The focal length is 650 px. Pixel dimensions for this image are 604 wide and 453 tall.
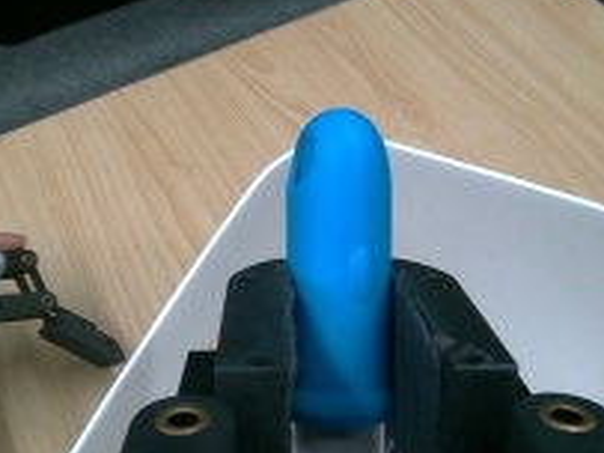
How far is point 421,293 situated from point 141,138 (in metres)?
0.365

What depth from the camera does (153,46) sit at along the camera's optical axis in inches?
56.22

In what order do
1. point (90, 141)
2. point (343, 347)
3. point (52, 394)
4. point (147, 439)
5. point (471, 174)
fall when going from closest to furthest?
point (147, 439)
point (343, 347)
point (471, 174)
point (52, 394)
point (90, 141)

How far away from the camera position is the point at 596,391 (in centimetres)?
27.5

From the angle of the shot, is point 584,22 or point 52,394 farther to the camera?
point 584,22

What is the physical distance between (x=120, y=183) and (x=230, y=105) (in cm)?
9.3

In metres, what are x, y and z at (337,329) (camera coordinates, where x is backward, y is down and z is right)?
(-0.092, 0.015, 0.005)

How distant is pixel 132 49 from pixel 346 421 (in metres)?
1.442

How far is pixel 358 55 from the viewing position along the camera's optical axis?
0.470m

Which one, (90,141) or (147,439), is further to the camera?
(90,141)

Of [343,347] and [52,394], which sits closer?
[343,347]

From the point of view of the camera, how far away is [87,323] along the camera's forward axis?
12.35 inches

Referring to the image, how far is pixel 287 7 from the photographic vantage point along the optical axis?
4.919 ft

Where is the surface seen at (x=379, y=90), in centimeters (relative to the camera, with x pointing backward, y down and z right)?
(-44.8, -9.1, 5.2)

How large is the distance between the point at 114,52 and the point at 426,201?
1321 mm

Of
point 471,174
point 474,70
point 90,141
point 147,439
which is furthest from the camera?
point 474,70

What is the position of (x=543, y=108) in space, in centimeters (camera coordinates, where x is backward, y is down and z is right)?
(-43.6, -7.7, 15.9)

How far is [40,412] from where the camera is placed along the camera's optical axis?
0.322 meters

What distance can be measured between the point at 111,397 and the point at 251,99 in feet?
1.011

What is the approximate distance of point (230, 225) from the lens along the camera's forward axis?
0.198 m

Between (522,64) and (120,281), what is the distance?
0.309m

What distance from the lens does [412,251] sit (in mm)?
256

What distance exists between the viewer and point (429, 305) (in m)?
0.084
